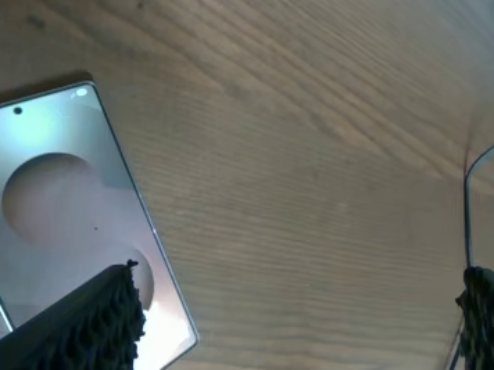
The phone at pixel (24, 155) lies roughly 7.1 in from the fingertips.
